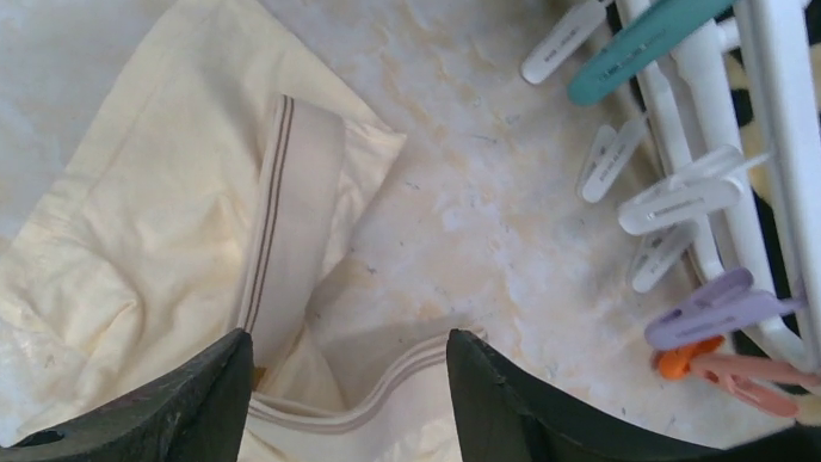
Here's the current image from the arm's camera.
teleop here, will the small clip at (702, 190) fit between the pads at 0.05 m open?
Answer: Yes
Could you tell me how far apart the white clip at (666, 244) and the small clip at (702, 190) really are? Reply in plain English.
Answer: As the crow flies, the white clip at (666, 244) to the small clip at (702, 190) is 0.14 m.
Next: the white clip at (666, 244) or the small clip at (702, 190), which is closer to the camera? Reply in plain English.
Answer: Of the white clip at (666, 244) and the small clip at (702, 190), the camera is closer to the small clip.
Range to the lilac clip at (726, 306)? Reply in plain English.
Answer: The lilac clip at (726, 306) is at a depth of 0.24 m.
